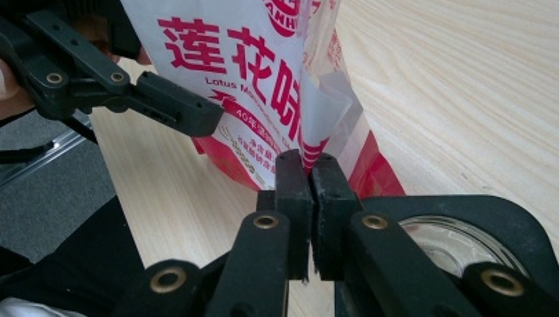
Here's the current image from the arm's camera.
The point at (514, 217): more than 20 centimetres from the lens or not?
no
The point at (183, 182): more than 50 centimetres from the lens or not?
no
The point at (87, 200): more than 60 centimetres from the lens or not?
yes
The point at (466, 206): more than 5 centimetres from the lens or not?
yes
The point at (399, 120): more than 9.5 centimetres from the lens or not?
yes
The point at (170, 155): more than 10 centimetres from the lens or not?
yes
